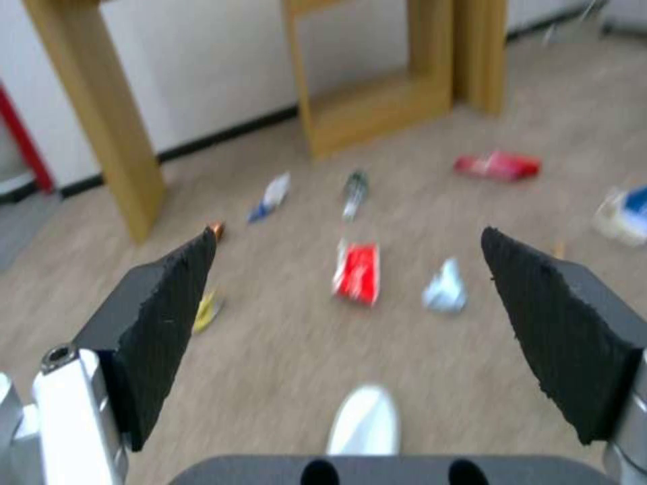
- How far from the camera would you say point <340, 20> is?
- roughly 5.1 ft
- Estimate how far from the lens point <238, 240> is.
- roughly 3.3 ft
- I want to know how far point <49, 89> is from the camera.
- roughly 4.7 ft
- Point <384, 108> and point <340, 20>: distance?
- roughly 1.7 ft
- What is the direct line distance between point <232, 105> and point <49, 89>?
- roughly 2.6 ft
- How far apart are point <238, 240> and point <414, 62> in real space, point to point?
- roughly 3.4 ft
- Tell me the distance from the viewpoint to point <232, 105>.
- roughly 5.3 ft
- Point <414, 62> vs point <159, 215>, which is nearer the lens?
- point <159, 215>
